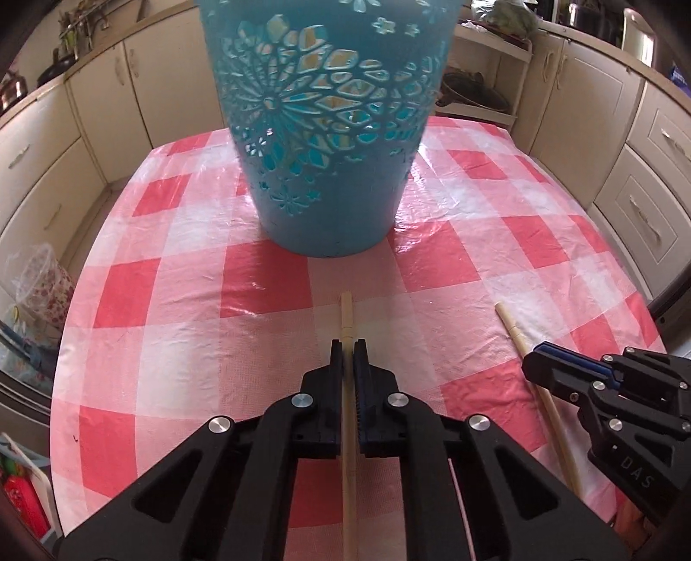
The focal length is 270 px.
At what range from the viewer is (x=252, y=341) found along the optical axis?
133 millimetres

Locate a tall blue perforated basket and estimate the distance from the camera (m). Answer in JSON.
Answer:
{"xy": [328, 129], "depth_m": 0.092}

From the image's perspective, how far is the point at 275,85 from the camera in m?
0.08

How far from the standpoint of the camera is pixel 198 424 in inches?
4.08

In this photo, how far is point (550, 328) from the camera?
5.40 inches

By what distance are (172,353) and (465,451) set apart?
147 mm

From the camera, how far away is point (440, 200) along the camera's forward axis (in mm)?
206

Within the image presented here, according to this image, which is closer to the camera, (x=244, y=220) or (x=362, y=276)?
(x=362, y=276)

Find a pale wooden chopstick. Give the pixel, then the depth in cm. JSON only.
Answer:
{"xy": [346, 314], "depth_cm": 14.5}

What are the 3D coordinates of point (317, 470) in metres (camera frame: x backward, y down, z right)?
(-0.096, 0.085, -0.012)

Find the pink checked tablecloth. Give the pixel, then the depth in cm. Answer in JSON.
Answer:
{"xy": [172, 302], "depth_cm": 14.3}

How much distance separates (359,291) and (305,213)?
54mm

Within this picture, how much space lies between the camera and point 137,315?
135mm

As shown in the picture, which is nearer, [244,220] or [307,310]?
[307,310]

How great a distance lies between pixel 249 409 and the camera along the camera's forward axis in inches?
4.39

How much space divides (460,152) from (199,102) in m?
1.03

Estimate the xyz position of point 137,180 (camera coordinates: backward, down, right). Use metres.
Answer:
(-0.216, -0.112, -0.232)

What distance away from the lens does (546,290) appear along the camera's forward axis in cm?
15.5

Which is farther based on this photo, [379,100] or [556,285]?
[556,285]

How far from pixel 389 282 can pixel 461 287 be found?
4.7 centimetres
